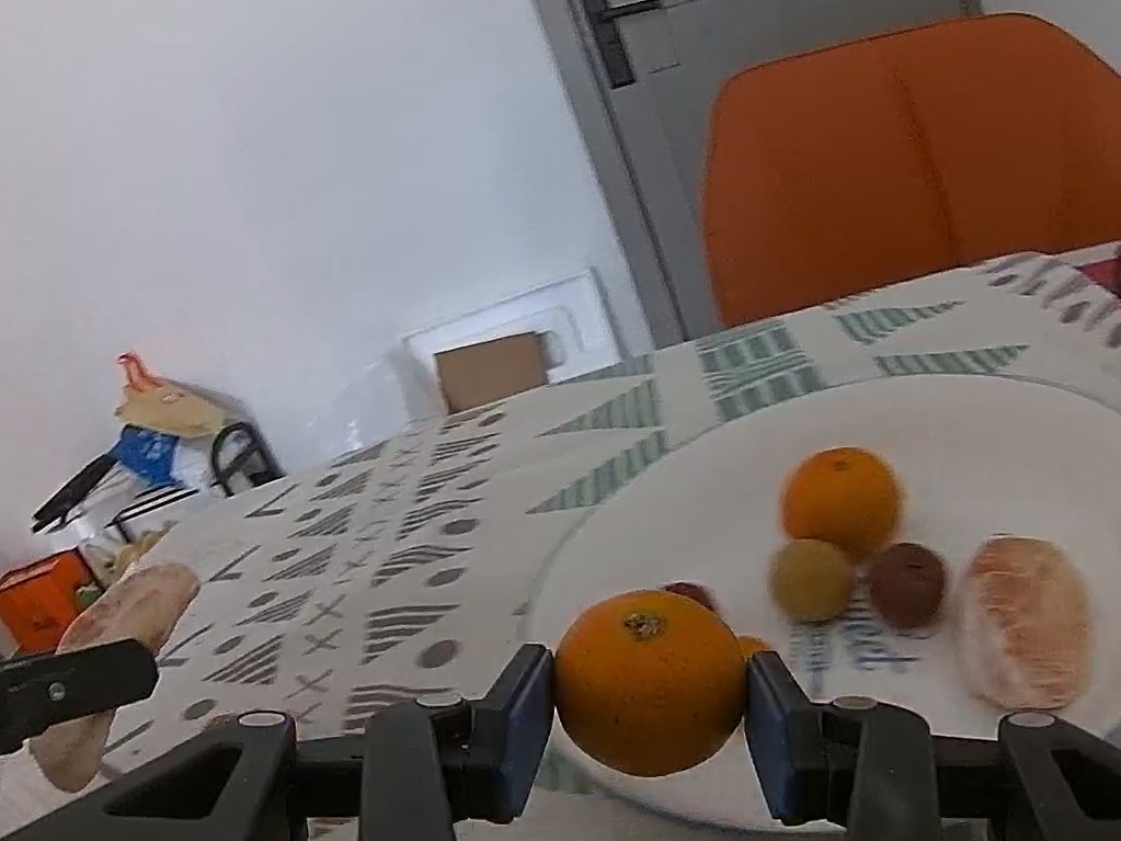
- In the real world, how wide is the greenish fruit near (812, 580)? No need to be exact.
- 3 centimeters, roughly.
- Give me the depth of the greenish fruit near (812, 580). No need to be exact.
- Roughly 25 centimeters.
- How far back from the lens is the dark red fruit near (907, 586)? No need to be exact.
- 23 centimeters, roughly.
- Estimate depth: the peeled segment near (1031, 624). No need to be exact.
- The depth is 20 centimeters.
